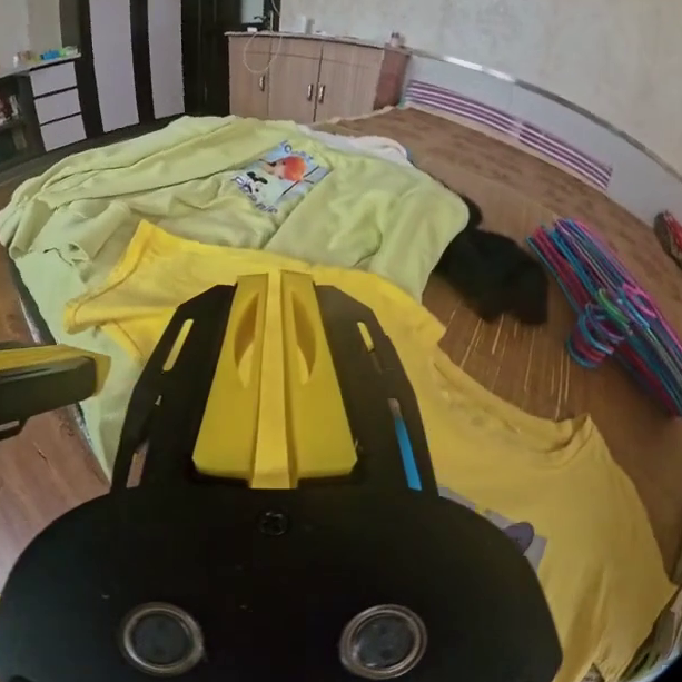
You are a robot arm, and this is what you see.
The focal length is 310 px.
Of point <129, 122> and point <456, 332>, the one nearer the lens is point <456, 332>.
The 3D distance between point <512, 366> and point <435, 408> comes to 18.6 cm.
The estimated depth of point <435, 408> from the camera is 34.1 cm.
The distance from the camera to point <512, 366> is 44.3 cm.
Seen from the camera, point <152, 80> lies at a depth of 199.2 cm.
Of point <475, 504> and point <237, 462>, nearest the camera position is point <237, 462>.
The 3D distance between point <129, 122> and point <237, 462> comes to 363.0 cm.
